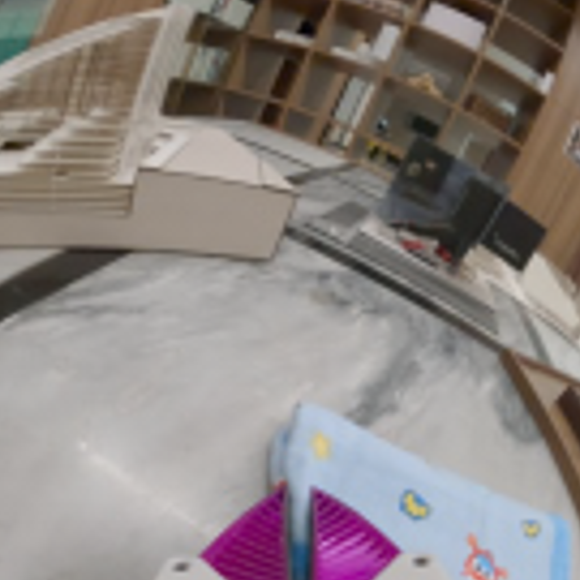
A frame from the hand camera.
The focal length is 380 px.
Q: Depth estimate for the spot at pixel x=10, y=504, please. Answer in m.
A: Roughly 0.120 meters.
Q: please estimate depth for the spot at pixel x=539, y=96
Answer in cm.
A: Roughly 198.8 centimeters.
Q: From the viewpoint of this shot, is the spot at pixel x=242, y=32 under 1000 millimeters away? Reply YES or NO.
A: NO.
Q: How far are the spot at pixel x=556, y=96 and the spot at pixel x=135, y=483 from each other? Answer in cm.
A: Roughly 294.8 centimeters.
